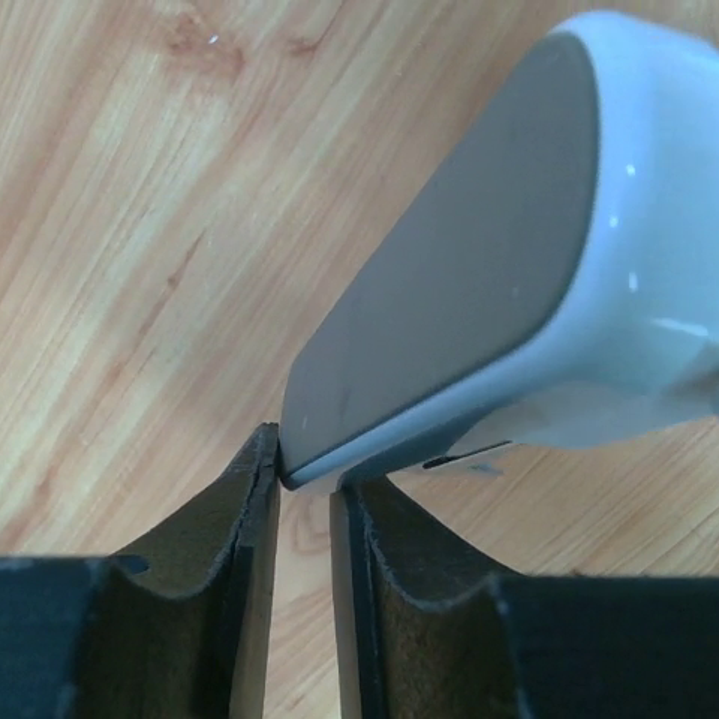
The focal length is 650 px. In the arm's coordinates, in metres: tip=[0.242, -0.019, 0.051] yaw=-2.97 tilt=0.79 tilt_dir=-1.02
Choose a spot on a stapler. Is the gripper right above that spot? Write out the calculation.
Stapler: at (504, 285)
Where the gripper would land: (356, 403)
Error right in the picture ≈ 0.046 m
Error up in the picture ≈ 0.040 m
Picture right, in the arm's axes = (cos(yaw), sin(yaw)) = (cos(-2.97), sin(-2.97)) = (-0.985, -0.171)
Picture up, in the arm's axes = (-sin(yaw), cos(yaw)) = (0.171, -0.985)
Move = error right · picture right + error up · picture up = 0.046 · (-0.985, -0.171) + 0.040 · (0.171, -0.985) = (-0.038, -0.047) m
Goal = tip + move = (0.242, -0.019) + (-0.038, -0.047) = (0.204, -0.066) m
Distance to move = √((-0.038)² + (-0.047)²) = 0.060 m
Lined up (within 0.02 m)? 0.060 ≥ 0.02, so no
